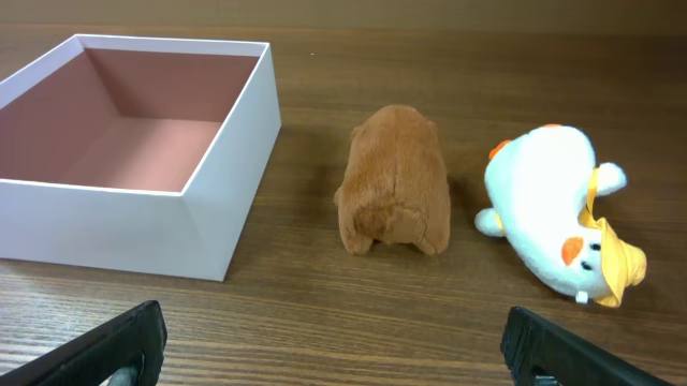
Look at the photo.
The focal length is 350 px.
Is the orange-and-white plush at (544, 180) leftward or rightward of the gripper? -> right
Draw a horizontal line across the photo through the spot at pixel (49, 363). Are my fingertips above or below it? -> above
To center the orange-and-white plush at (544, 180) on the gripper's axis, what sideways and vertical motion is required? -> right 13.9 cm, then down 2.1 cm
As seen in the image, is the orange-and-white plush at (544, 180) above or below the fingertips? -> above
